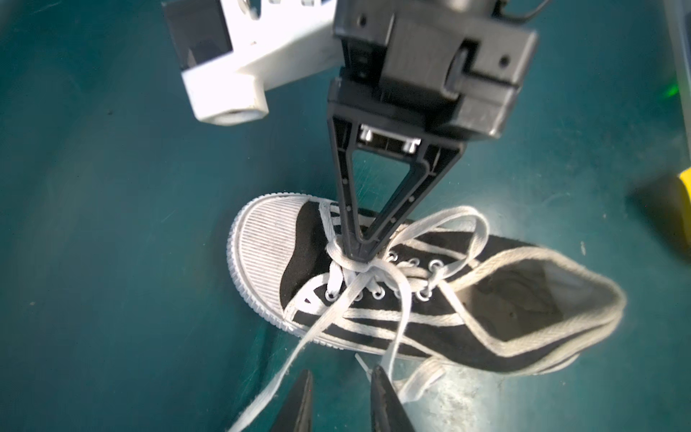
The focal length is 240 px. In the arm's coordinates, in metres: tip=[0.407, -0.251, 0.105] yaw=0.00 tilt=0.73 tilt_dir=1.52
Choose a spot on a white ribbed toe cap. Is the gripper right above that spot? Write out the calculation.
White ribbed toe cap: pixel (265, 247)
Spot straight below the gripper: (334, 349)
Error right in the picture ≈ -0.045 m
Error up in the picture ≈ 0.060 m
Picture right, in the arm's axes = (cos(yaw), sin(yaw)) = (cos(0.00), sin(0.00)) = (1.000, 0.000)
Picture up, in the arm's axes = (-sin(yaw), cos(yaw)) = (0.000, 1.000)
Move = error right * picture right + error up * picture up = -0.045 * (1.000, 0.000) + 0.060 * (0.000, 1.000) = (-0.045, 0.060) m
New position = tip + move = (0.407, -0.251) + (-0.045, 0.060) = (0.362, -0.191) m
Length of the move = sqrt((-0.045)^2 + 0.060^2) = 0.075 m
Lined up (within 0.02 m)? 0.075 >= 0.02, so no
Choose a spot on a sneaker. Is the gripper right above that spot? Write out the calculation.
Sneaker: pixel (467, 328)
Spot straight below the gripper: (334, 349)
Error right in the picture ≈ 0.071 m
Error up in the picture ≈ 0.013 m
Picture right, in the arm's axes = (cos(yaw), sin(yaw)) = (cos(0.00), sin(0.00)) = (1.000, 0.000)
Picture up, in the arm's axes = (-sin(yaw), cos(yaw)) = (0.000, 1.000)
Move = error right * picture right + error up * picture up = 0.071 * (1.000, 0.000) + 0.013 * (0.000, 1.000) = (0.071, 0.013) m
New position = tip + move = (0.407, -0.251) + (0.071, 0.013) = (0.478, -0.238) m
Length of the move = sqrt(0.071^2 + 0.013^2) = 0.072 m
Lined up (within 0.02 m)? 0.072 >= 0.02, so no
